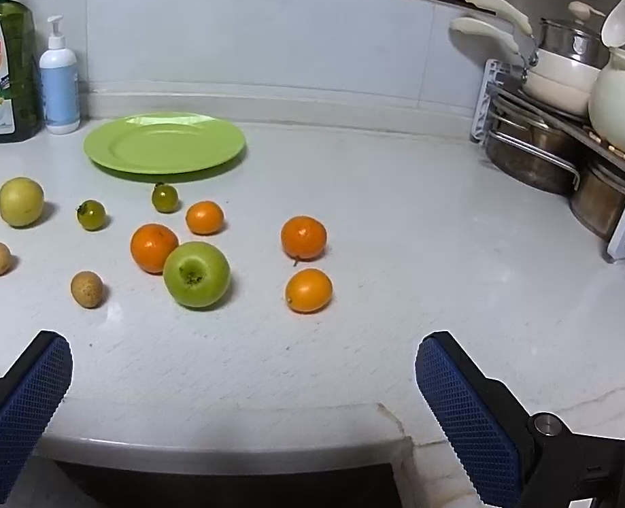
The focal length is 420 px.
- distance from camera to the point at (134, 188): 443 millimeters.
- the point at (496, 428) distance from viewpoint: 77 millimeters.
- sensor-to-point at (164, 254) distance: 319 millimeters.
